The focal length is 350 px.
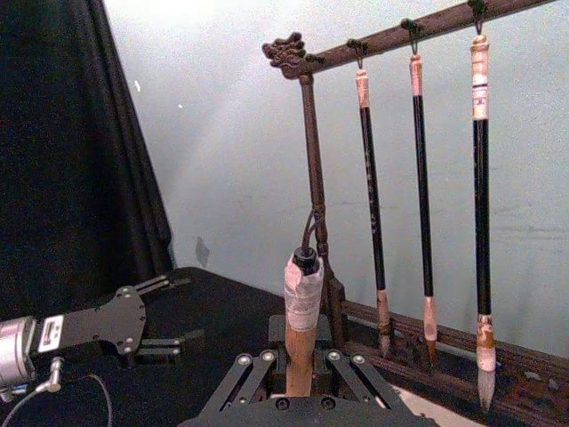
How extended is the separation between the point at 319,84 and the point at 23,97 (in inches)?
27.39

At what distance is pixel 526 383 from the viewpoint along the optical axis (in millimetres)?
250

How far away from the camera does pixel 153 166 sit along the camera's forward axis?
0.888 m

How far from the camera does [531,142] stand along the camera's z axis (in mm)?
309

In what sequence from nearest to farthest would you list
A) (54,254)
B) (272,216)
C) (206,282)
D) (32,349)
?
1. (32,349)
2. (272,216)
3. (206,282)
4. (54,254)

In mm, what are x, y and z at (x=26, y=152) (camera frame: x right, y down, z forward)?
(-569, -136, 770)

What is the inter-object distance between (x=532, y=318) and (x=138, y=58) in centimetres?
86.4

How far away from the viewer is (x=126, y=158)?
0.872 m

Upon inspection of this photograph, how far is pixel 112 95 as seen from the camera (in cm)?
85.3

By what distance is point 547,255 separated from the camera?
0.324 meters

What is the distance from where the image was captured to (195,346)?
1.071 ft

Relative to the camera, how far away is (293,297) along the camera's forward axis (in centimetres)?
11.9

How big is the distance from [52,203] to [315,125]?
74.1 cm

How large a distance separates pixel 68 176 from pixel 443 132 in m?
0.815

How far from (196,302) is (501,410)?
1.735 feet

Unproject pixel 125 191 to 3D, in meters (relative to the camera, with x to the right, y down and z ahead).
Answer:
(-0.391, -0.055, 0.870)

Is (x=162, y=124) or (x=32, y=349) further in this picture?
(x=162, y=124)

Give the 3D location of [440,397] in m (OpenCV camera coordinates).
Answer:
(0.158, 0.184, 0.348)

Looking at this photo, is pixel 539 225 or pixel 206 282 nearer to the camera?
pixel 539 225

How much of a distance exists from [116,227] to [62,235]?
118 mm

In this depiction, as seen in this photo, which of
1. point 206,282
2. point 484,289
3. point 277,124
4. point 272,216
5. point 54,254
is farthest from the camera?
point 54,254

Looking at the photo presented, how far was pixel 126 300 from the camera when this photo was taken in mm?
357

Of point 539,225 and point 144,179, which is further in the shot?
point 144,179
